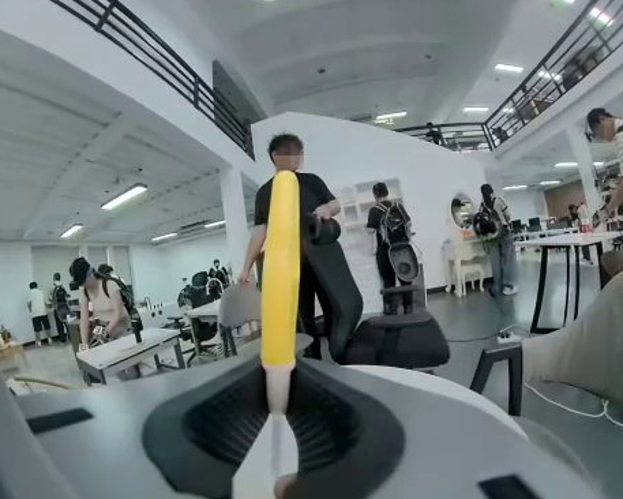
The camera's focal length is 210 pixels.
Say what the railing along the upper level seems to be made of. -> The railing seems to be made of dark painted metal.
how far away is the surface at (404,153) from the camera in this shot
Use m. Digits only. -> 3.06
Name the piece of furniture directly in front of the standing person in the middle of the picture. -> A black office chair.
Is the surface at (224,85) nearer the camera than the surface at (289,297) is? -> no
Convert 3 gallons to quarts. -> 3 gallons is equal to 12 quarts.
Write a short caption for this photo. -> People in a bright, two-level workspace
Quick sanity check: the handle located at (282,280) more than 0.15 m out from the camera? -> no
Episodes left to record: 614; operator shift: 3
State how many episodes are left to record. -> There are 614 episodes left to record.
